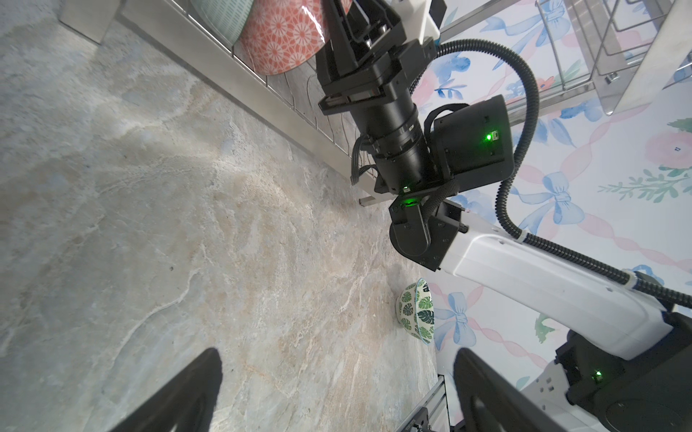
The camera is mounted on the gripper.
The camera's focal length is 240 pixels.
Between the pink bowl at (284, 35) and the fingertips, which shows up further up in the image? The pink bowl at (284, 35)
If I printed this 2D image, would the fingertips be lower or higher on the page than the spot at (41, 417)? Higher
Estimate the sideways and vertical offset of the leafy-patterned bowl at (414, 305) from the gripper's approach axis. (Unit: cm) Right by 14.6 cm; down by 25.3 cm
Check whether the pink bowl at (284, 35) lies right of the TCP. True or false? False
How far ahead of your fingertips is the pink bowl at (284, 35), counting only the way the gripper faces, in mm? About 166 mm
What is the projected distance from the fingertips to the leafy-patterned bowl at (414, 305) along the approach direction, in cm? About 28.3 cm
